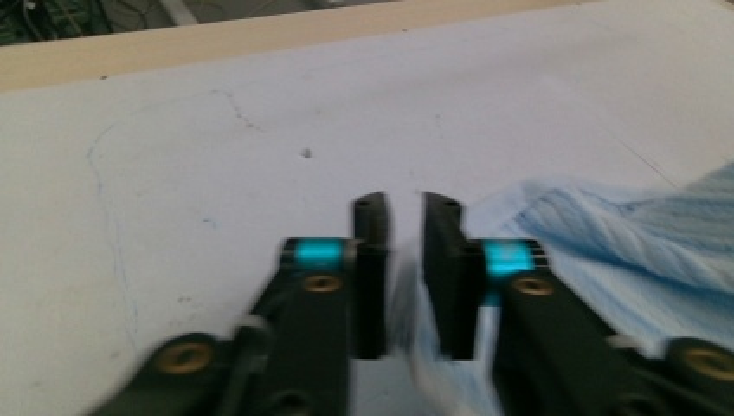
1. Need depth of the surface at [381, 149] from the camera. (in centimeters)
Its depth is about 20.3 cm.
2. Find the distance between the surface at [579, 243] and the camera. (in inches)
I'd estimate 6.9 in.
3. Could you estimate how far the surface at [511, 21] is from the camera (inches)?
About 12.5 in from the camera.
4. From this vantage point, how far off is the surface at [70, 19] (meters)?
That's 1.146 m.
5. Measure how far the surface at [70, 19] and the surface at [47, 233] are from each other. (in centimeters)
Straight line: 139.8 cm.
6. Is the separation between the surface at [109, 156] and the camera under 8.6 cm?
no
